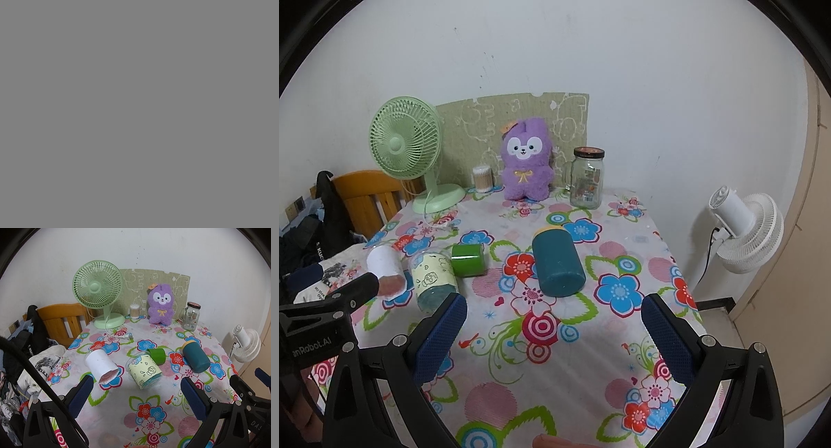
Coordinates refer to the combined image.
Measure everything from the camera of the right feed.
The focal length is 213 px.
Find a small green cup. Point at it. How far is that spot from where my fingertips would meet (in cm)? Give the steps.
Where the fingertips would meet: at (555, 293), depth ~ 12.9 cm
Small green cup: at (467, 260), depth ~ 30.5 cm
Ahead = object depth - fingertip depth = 30.5 - 12.9 = 17.6 cm
Right of the fingertips ~ -13.3 cm
Down from the fingertips ~ 0.3 cm
Straight-line distance = sqrt(ahead**2 + right**2 + down**2) = sqrt(17.6**2 + (-13.3)**2 + 0.3**2) = 22.1 cm
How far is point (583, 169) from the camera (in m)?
0.467
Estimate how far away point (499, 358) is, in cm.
21.7
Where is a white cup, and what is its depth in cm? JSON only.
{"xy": [384, 265], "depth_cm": 25.4}
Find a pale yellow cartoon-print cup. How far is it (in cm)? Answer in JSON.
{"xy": [432, 279], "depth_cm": 24.0}
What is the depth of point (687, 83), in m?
0.418
